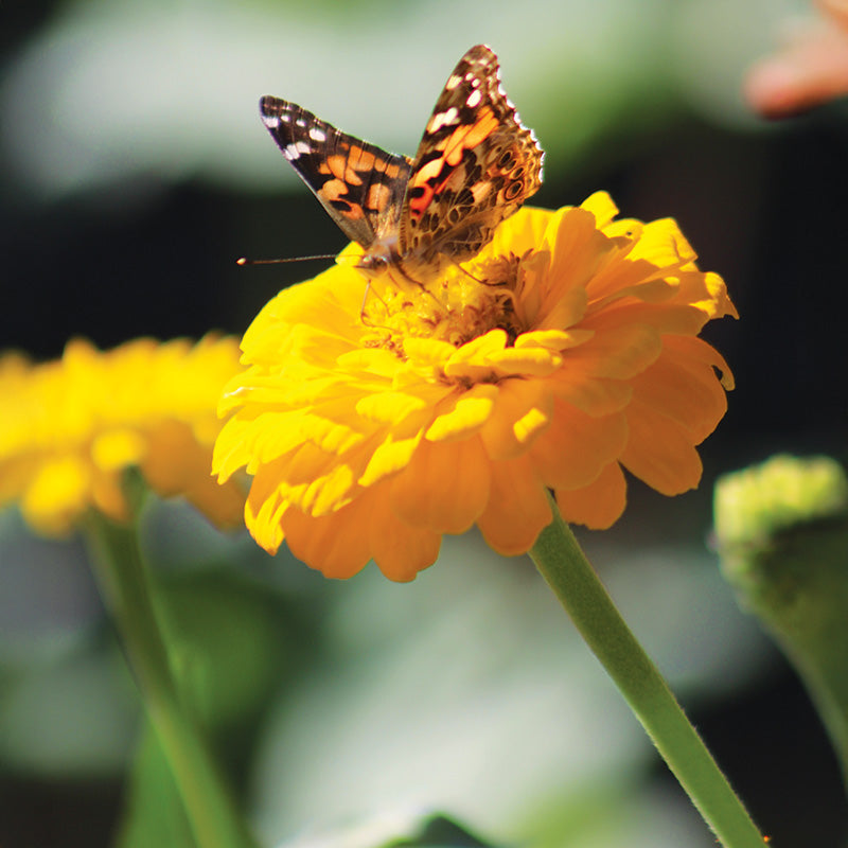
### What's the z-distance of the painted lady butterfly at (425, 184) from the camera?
22.1 centimeters

